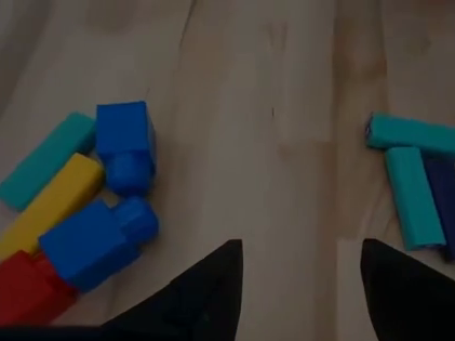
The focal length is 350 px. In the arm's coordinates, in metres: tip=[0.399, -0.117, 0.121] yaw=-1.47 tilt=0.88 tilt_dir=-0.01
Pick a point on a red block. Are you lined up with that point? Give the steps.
Red block: pixel (18, 296)
Where the gripper would land if it went straight down: (268, 327)
Gap right in the picture ~ -0.133 m
Gap up in the picture ~ 0.008 m
Picture right, in the arm's axes = (cos(yaw), sin(yaw)) = (cos(-1.47), sin(-1.47)) = (0.101, -0.995)
Picture up, in the arm's axes = (-sin(yaw), cos(yaw)) = (0.995, 0.101)
Move = gap right * picture right + gap up * picture up = -0.133 * (0.101, -0.995) + 0.008 * (0.995, 0.101) = (-0.005, 0.133) m
Goal = tip + move = (0.399, -0.117) + (-0.005, 0.133) = (0.394, 0.016) m
Length of the move = sqrt((-0.005)**2 + 0.133**2) = 0.133 m
Lined up (within 0.02 m)? 0.133 >= 0.02, so no
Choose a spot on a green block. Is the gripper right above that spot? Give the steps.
Green block: pixel (69, 140)
Where the gripper would land if it went straight down: (268, 327)
Gap right in the picture ~ -0.140 m
Gap up in the picture ~ 0.117 m
Picture right, in the arm's axes = (cos(yaw), sin(yaw)) = (cos(-1.47), sin(-1.47)) = (0.101, -0.995)
Picture up, in the arm's axes = (-sin(yaw), cos(yaw)) = (0.995, 0.101)
Move = gap right * picture right + gap up * picture up = -0.140 * (0.101, -0.995) + 0.117 * (0.995, 0.101) = (0.102, 0.151) m
Goal = tip + move = (0.399, -0.117) + (0.102, 0.151) = (0.501, 0.034) m
Length of the move = sqrt(0.102**2 + 0.151**2) = 0.182 m
Lined up (within 0.02 m)? 0.182 >= 0.02, so no
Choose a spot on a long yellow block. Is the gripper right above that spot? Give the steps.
Long yellow block: pixel (74, 185)
Where the gripper would land if it went straight down: (268, 327)
Gap right in the picture ~ -0.128 m
Gap up in the picture ~ 0.081 m
Picture right, in the arm's axes = (cos(yaw), sin(yaw)) = (cos(-1.47), sin(-1.47)) = (0.101, -0.995)
Picture up, in the arm's axes = (-sin(yaw), cos(yaw)) = (0.995, 0.101)
Move = gap right * picture right + gap up * picture up = -0.128 * (0.101, -0.995) + 0.081 * (0.995, 0.101) = (0.068, 0.136) m
Goal = tip + move = (0.399, -0.117) + (0.068, 0.136) = (0.467, 0.019) m
Length of the move = sqrt(0.068**2 + 0.136**2) = 0.152 m
Lined up (within 0.02 m)? 0.152 >= 0.02, so no
